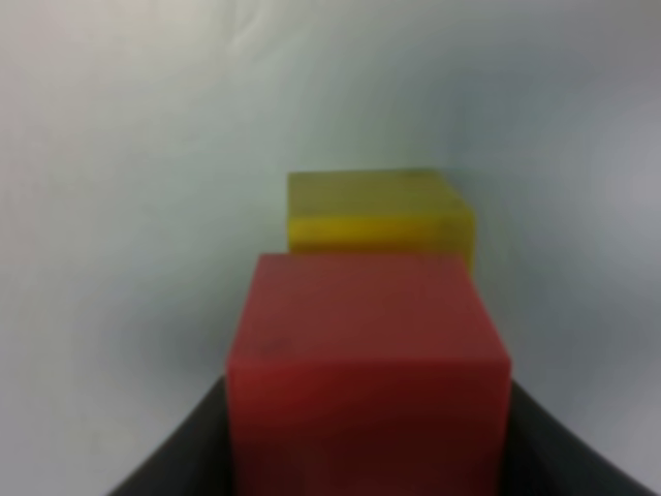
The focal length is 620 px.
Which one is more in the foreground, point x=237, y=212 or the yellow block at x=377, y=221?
The yellow block at x=377, y=221.
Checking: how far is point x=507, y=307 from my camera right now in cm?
18.5 centimeters.
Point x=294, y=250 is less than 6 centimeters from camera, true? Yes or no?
No.
